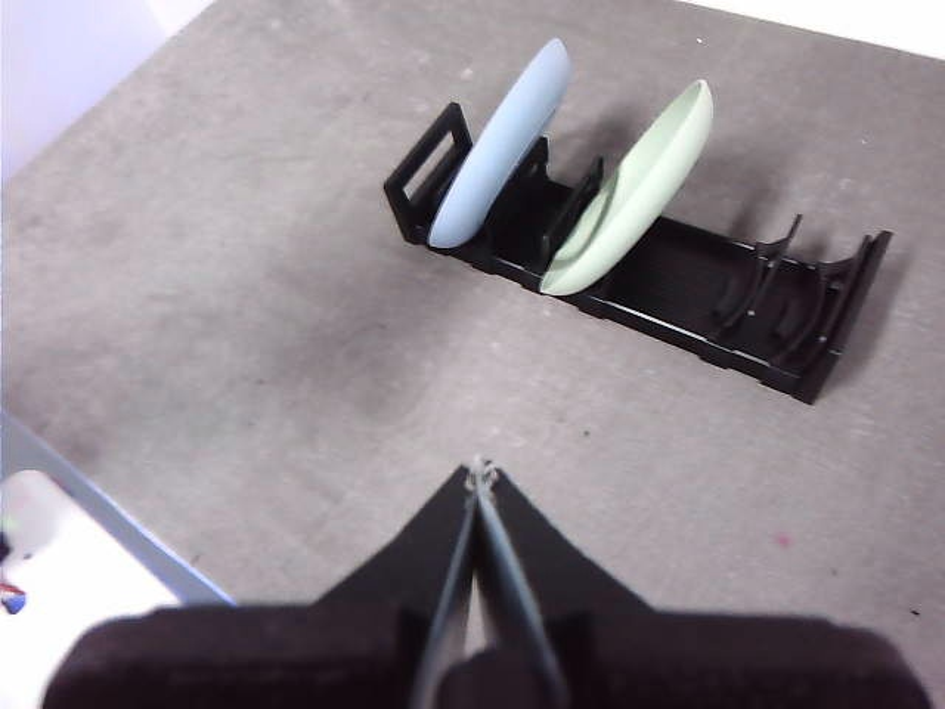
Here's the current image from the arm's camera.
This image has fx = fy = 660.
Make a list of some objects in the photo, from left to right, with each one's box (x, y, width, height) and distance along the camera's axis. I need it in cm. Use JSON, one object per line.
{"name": "black dish rack", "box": [384, 103, 508, 300], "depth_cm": 54.9}
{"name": "light blue plate", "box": [428, 38, 142, 210], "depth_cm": 48.8}
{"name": "light green plate", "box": [540, 80, 173, 215], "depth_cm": 44.6}

